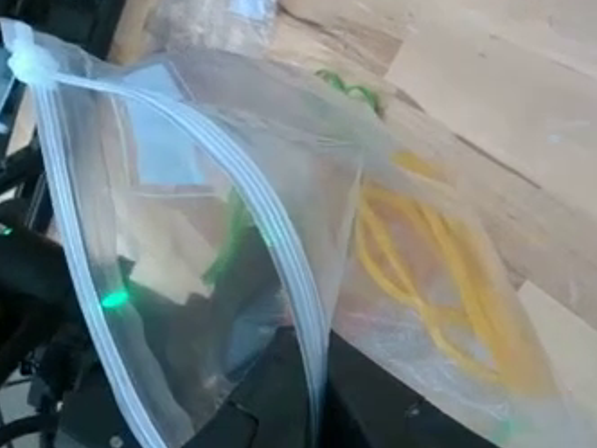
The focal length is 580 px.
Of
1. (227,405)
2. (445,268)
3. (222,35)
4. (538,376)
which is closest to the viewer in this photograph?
(227,405)

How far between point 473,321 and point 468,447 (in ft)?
0.745

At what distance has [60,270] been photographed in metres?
0.256

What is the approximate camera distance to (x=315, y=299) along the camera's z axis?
0.304 feet

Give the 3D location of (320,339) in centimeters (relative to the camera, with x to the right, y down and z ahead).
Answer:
(0.3, 1.8, 9.0)

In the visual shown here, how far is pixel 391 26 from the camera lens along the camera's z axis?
0.343m

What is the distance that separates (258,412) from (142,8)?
543mm

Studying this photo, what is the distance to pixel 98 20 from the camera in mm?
566

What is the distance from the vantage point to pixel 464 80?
1.008 feet

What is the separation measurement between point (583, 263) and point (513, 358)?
0.169ft

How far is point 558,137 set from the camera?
0.272 m

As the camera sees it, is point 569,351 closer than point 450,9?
Yes

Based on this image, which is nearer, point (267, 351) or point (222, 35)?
point (267, 351)

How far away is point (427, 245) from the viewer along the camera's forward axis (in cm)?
30.6

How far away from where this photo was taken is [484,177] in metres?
0.295

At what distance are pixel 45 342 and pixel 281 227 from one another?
193mm

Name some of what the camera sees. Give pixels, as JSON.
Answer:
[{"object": "clear zip bag", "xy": [223, 218]}]

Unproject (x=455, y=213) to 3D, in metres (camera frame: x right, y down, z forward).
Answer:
(0.078, -0.005, 0.301)
